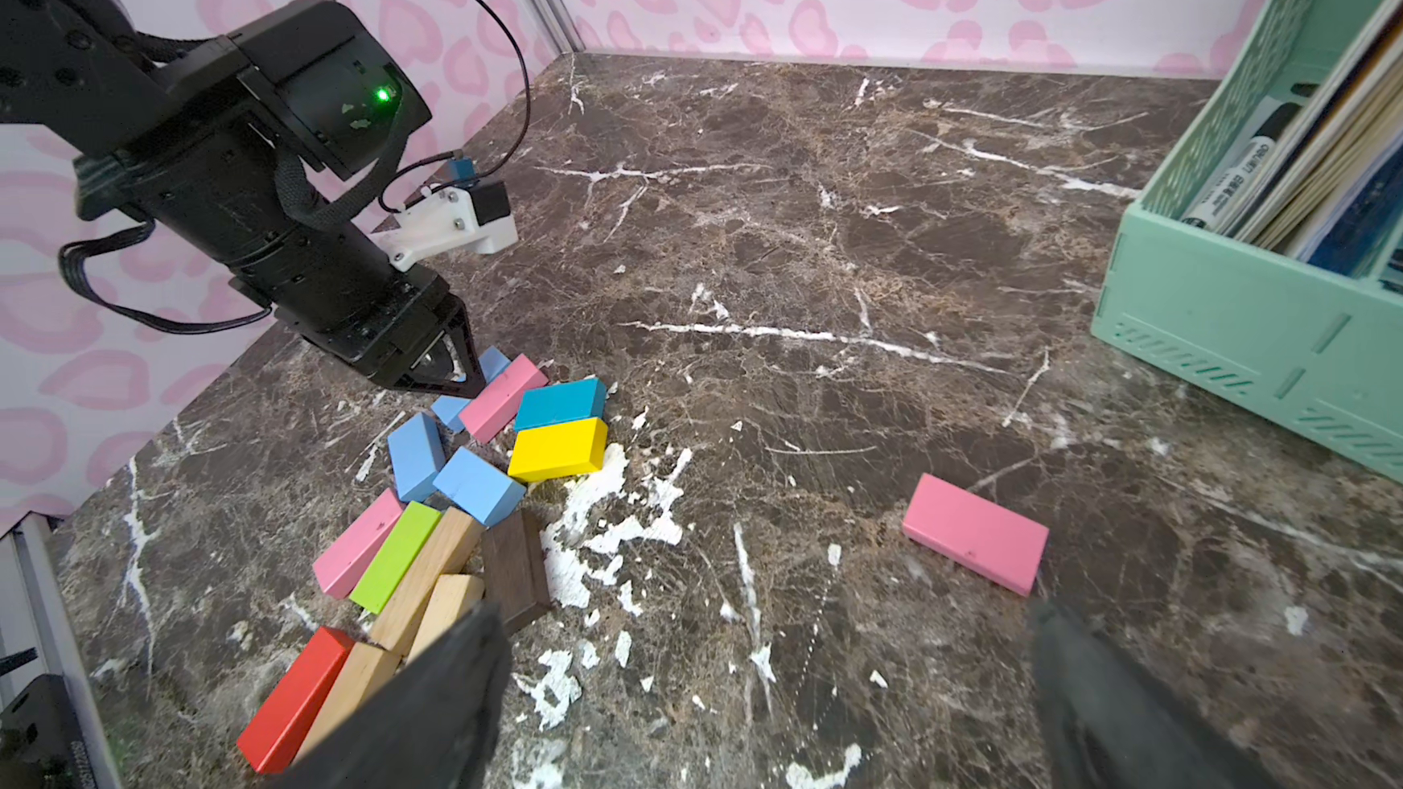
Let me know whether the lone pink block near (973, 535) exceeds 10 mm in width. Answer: Yep.
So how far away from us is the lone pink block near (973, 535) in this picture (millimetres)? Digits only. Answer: 256
